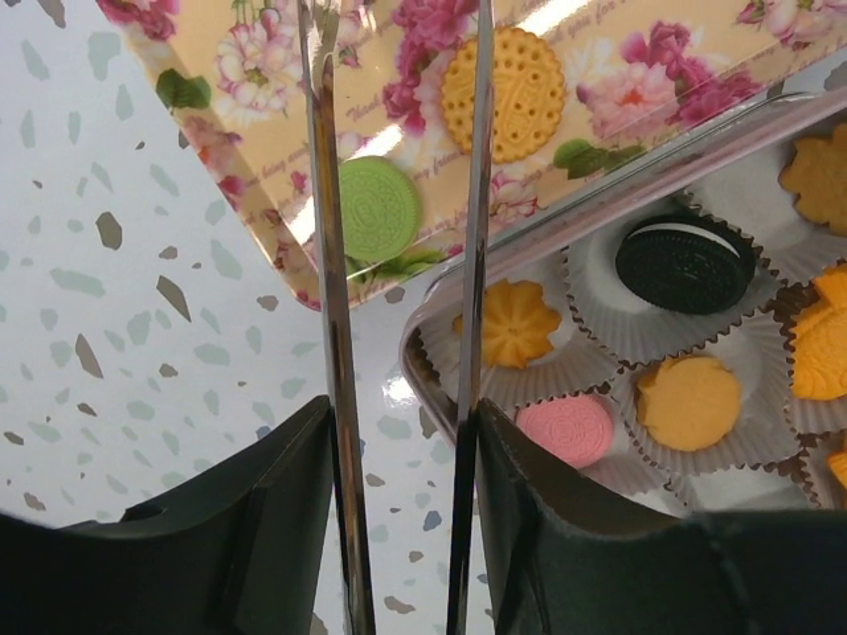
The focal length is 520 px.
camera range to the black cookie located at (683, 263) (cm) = 18.4
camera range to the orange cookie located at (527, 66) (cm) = 18.8
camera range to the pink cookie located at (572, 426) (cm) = 23.7
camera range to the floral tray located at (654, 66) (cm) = 19.1
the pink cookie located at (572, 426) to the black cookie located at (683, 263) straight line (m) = 0.090
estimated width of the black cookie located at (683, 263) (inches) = 1.8
